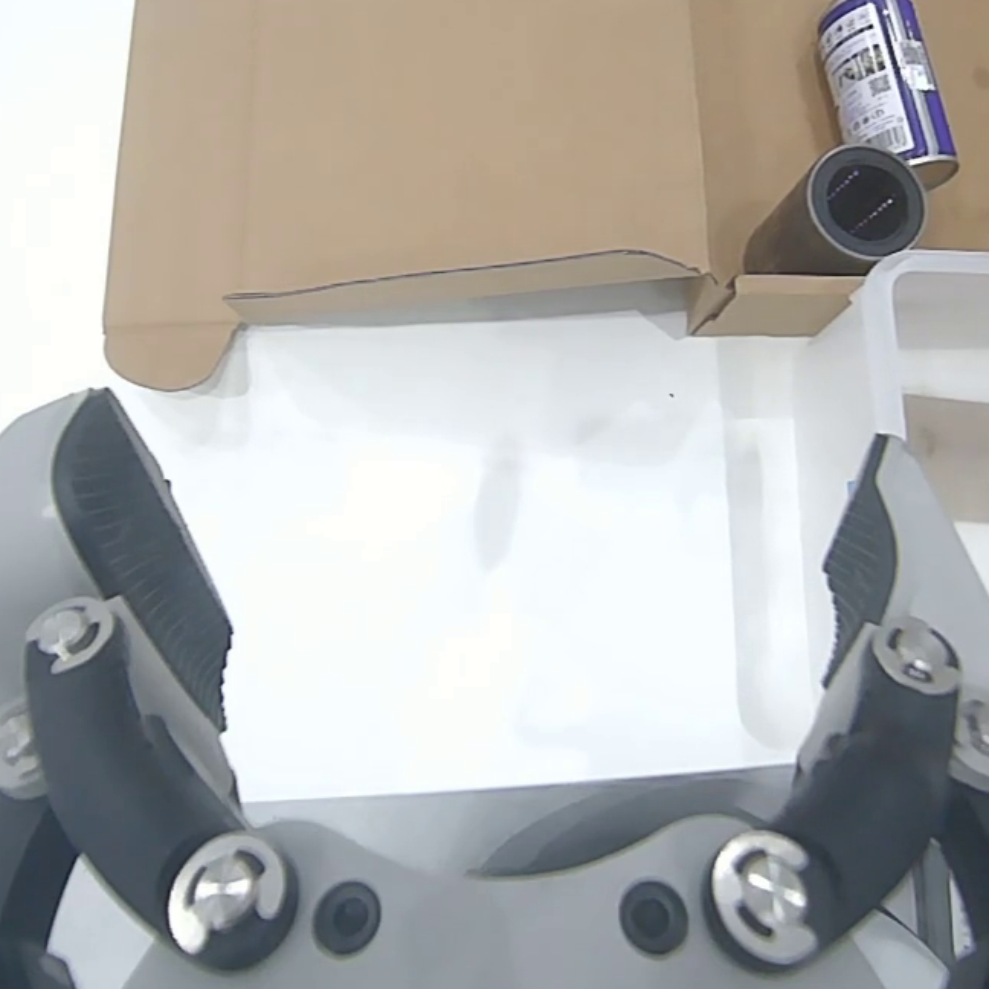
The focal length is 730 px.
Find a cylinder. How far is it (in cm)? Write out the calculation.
Pixel: (849, 203)
Endpoints: (834, 150), (834, 277)
Span in pixels = 277 − 150 = 127 px
Actual span ≈ 5.1 cm
Distance = focal length × actual span ÷ span in pixels = 730 × 5.1 ÷ 127 = 29.3 cm
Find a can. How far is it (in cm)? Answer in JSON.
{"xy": [881, 67], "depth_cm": 33.0}
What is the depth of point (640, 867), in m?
0.062
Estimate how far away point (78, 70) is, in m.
0.364
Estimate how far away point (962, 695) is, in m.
0.081
